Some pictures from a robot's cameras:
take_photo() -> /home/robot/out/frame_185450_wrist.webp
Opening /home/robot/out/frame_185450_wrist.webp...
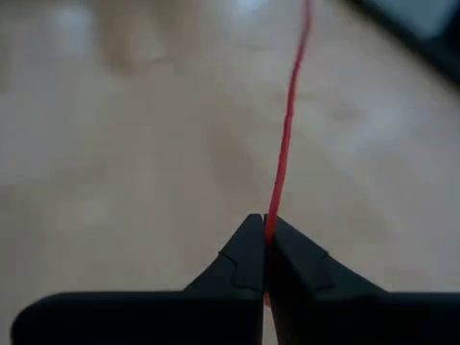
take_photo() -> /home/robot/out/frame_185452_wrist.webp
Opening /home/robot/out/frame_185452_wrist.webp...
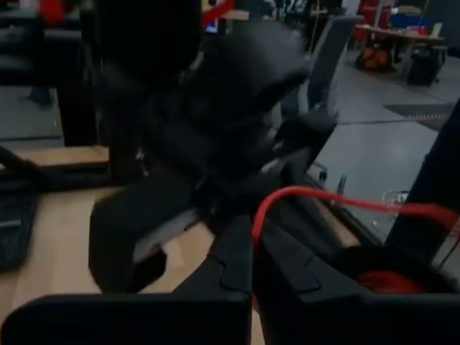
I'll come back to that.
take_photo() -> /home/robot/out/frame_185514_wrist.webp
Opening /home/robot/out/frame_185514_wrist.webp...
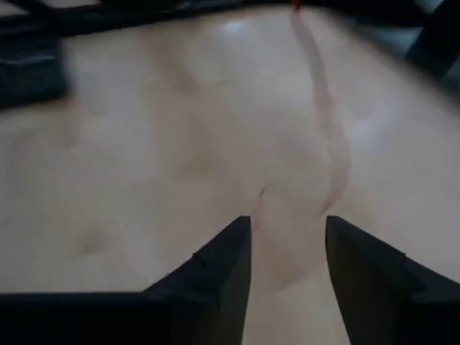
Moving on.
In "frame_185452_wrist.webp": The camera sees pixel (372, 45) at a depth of 568.7 cm.
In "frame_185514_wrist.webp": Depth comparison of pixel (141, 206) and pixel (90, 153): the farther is pixel (90, 153).
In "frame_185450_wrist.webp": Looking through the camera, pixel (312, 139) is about 29.8 cm away.
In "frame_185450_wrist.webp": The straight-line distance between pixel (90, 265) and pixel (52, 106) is 18.4 cm.
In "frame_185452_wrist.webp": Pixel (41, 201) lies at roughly 54.1 cm from the camera.
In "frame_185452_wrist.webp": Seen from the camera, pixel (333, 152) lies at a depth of 289.2 cm.
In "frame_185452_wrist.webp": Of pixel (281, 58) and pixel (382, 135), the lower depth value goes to pixel (281, 58).
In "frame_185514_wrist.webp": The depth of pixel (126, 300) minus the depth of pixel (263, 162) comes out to -33.4 cm.
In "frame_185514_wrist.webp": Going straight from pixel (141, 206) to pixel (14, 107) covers 26.2 cm.
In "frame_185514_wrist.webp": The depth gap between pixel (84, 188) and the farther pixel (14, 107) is 9.6 cm.
